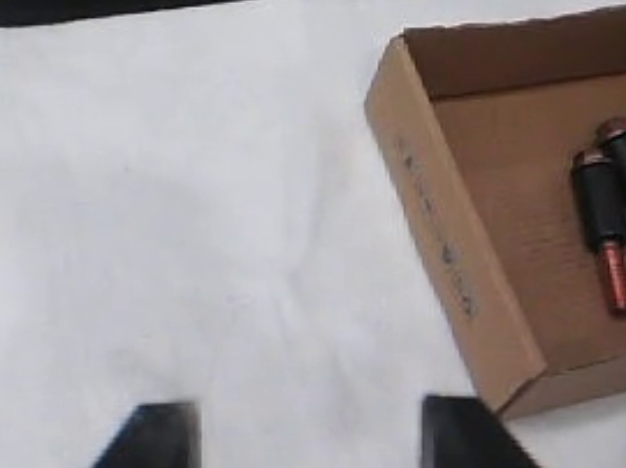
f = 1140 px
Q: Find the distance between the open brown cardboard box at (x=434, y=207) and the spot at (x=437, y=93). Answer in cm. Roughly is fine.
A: 7cm.
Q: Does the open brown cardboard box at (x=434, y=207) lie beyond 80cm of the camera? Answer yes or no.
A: No.
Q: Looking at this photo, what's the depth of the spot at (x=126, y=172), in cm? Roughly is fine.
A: 46cm.
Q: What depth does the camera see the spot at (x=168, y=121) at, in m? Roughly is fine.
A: 0.47m.
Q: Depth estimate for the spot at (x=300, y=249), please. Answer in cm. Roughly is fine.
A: 46cm.
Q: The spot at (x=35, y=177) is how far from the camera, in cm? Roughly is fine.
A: 45cm.
